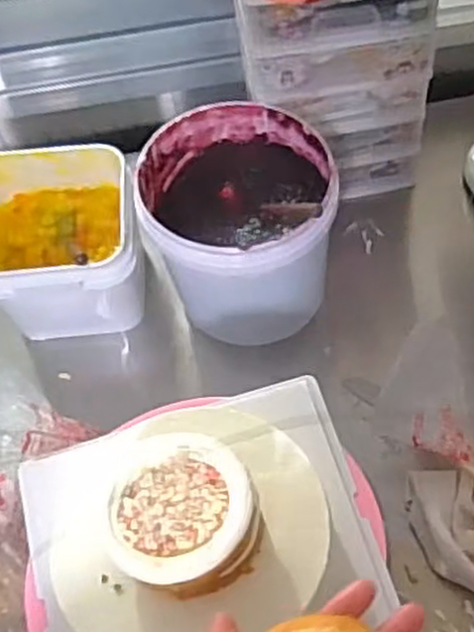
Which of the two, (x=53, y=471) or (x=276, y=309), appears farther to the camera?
(x=276, y=309)

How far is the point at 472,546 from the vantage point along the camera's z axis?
0.65 metres

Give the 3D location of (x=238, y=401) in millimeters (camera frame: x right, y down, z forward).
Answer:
(4, 77, 650)

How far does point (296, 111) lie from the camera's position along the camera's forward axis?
0.81 metres

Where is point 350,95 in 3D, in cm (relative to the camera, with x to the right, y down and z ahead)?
(12.9, -24.0, 82.0)

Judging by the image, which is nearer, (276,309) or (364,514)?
(364,514)

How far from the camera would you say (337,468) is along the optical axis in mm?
618

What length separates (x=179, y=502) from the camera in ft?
1.58

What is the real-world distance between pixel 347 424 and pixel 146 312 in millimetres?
277

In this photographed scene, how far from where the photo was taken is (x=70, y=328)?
863 mm

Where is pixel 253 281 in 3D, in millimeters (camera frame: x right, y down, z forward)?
(20, -33, 764)

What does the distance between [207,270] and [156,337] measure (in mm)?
185

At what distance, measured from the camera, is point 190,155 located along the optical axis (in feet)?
2.75

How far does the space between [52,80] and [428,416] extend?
2.145ft

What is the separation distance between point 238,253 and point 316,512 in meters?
0.30

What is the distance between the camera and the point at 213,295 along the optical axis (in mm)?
793

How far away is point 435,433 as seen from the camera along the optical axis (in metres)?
0.70

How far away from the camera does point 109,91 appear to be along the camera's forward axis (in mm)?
1059

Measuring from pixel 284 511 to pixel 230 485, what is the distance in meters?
0.06

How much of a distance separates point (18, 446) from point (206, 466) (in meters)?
0.38
